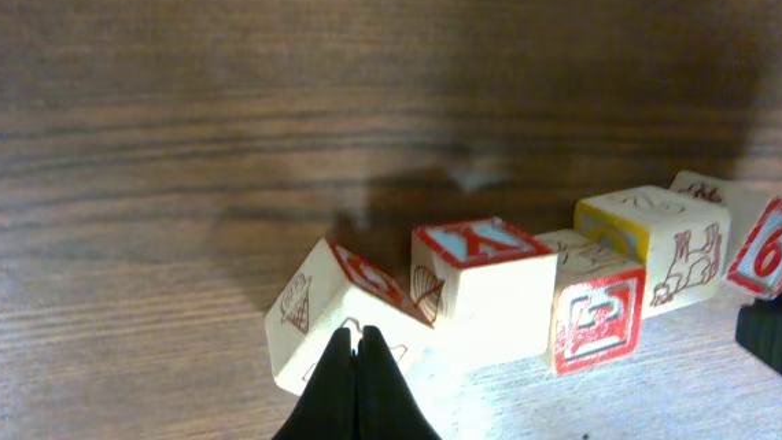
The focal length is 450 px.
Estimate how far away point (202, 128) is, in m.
0.11
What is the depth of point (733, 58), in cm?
15.3
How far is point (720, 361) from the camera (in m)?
0.20
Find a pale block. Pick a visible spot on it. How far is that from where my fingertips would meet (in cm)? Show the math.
Where the fingertips would meet: pixel (356, 351), depth: about 9.5 cm
Pale block: pixel (601, 277), depth: about 12.3 cm
Forward = object depth - fingertip depth = 12.3 - 9.5 = 2.8 cm
Right of the fingertips: about 6.8 cm
Down from the fingertips: about -1.1 cm
Straight-line distance = sqrt(forward^2 + right^2 + down^2) = sqrt(2.8^2 + 6.8^2 + (-1.1)^2) = 7.4 cm
